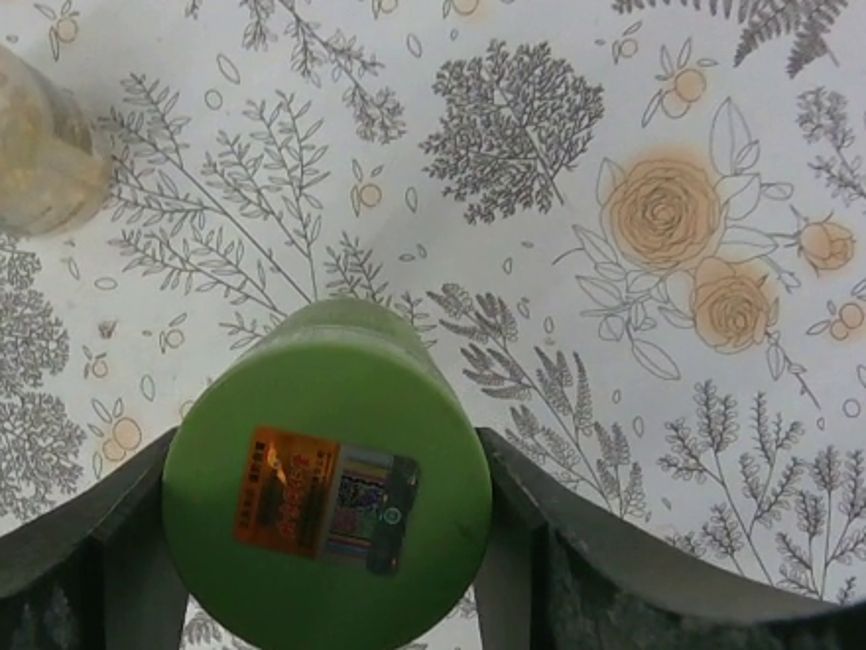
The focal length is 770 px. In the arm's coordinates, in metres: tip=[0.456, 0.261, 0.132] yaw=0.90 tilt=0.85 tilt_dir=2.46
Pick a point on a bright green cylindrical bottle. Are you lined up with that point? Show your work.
Bright green cylindrical bottle: pixel (329, 499)
Going straight down, the gripper lands at: (325, 449)
Offset right in the picture ≈ 0.001 m
Offset up in the picture ≈ -0.002 m
Picture right, in the arm's axes = (cos(yaw), sin(yaw)) = (cos(0.90), sin(0.90)) = (0.622, 0.783)
Picture up, in the arm's axes = (-sin(yaw), cos(yaw)) = (-0.783, 0.622)
Move = offset right × picture right + offset up × picture up = 0.001 × (0.622, 0.783) + (-0.002) × (-0.783, 0.622) = (0.002, 0.000) m
Target = tip + move = (0.456, 0.261) + (0.002, 0.000) = (0.458, 0.261) m
Distance to move = √(0.002² + 0.000²) = 0.002 m
Lined up (within 0.02 m)? 0.002 < 0.02, so yes
